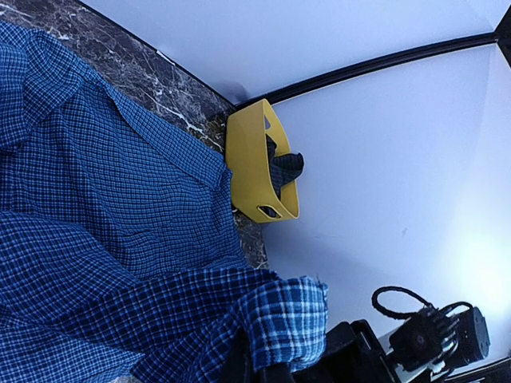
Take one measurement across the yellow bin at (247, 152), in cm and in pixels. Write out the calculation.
Actual size ≈ 30.2 cm
Edges: (250, 105), (268, 222)
Apparent size = √((268 − 250)² + (222 − 105)²) = 118 px
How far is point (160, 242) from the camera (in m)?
0.38
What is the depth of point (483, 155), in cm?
58.4
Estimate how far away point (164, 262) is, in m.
0.36
